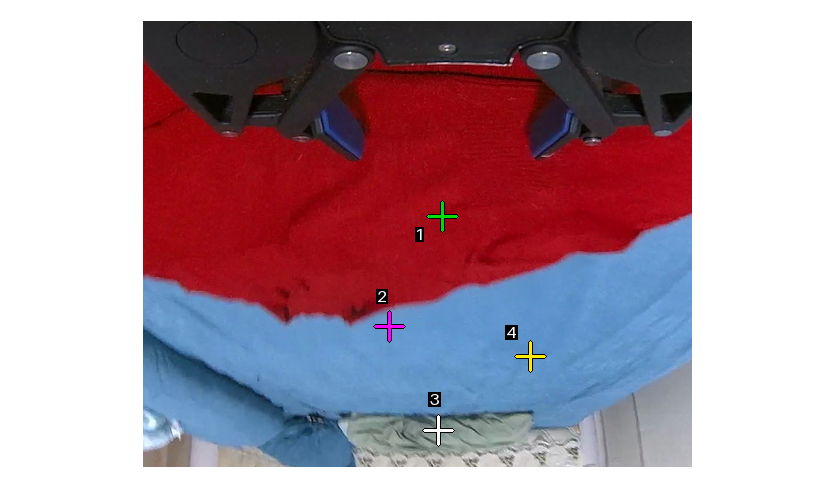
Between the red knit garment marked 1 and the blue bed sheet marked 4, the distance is 0.313 meters.
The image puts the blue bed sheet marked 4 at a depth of 0.406 meters.
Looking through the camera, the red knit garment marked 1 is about 0.183 meters away.
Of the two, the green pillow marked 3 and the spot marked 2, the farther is the green pillow marked 3.
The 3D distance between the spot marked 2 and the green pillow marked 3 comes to 0.768 meters.
